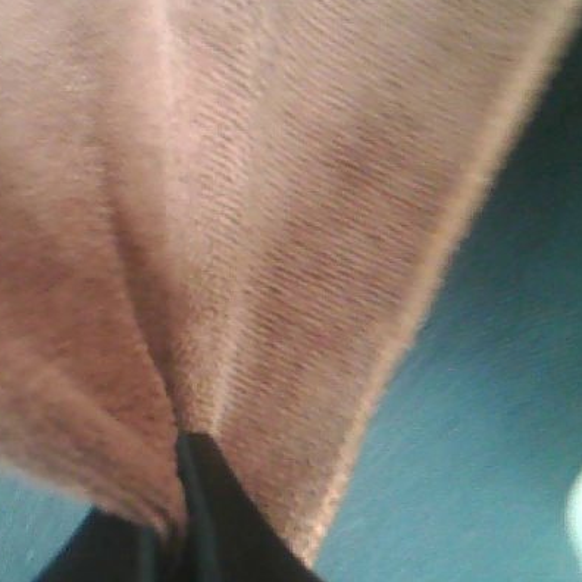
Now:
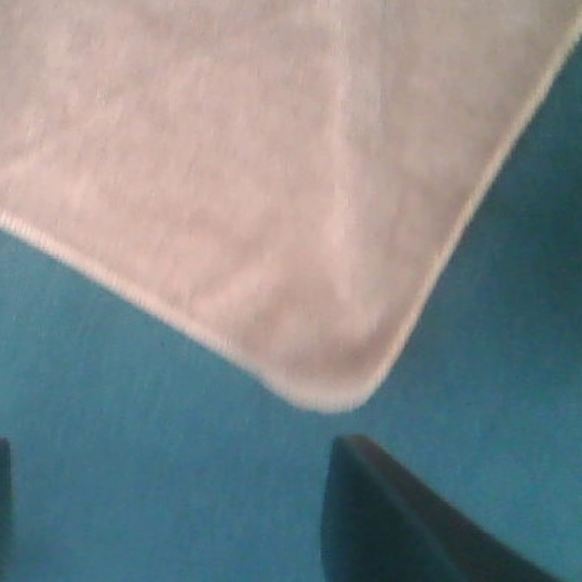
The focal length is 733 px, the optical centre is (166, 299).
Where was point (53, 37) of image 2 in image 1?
out of view
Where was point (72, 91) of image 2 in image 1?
out of view
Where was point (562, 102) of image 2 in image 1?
[574, 53]
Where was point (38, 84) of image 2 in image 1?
out of view
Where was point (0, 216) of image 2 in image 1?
out of view
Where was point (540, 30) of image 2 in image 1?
out of view
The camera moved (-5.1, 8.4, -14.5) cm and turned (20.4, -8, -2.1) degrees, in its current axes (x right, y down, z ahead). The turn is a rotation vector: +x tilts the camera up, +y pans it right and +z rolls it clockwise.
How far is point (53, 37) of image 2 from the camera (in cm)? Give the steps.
Match in image 1: out of view, so can't triangulate
Depth by eye ~ 32.4 cm
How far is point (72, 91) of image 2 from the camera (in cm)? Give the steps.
Match in image 1: out of view, so can't triangulate
Depth by eye ~ 32.6 cm
